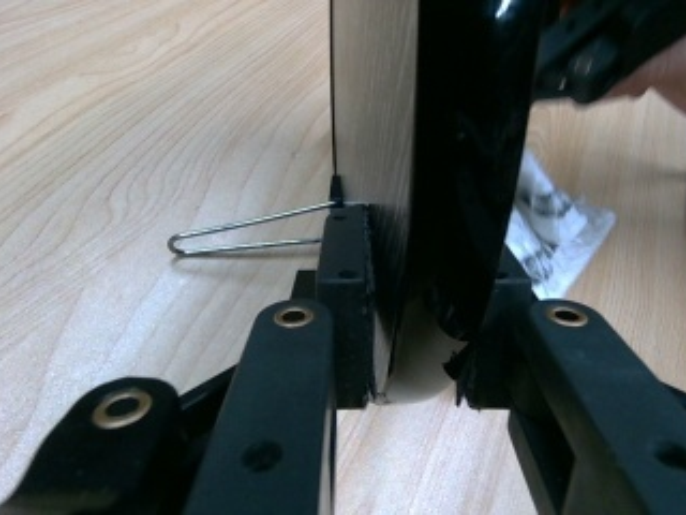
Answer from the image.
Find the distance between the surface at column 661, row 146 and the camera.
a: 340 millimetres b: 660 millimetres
a
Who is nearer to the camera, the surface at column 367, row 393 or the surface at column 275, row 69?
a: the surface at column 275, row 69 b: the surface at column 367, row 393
b
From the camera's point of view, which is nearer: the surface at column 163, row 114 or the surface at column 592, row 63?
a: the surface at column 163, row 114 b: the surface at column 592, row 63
b
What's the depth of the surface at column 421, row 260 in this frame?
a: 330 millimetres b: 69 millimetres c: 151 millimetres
b
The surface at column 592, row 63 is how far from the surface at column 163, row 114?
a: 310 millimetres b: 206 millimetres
b
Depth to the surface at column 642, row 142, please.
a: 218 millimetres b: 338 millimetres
b
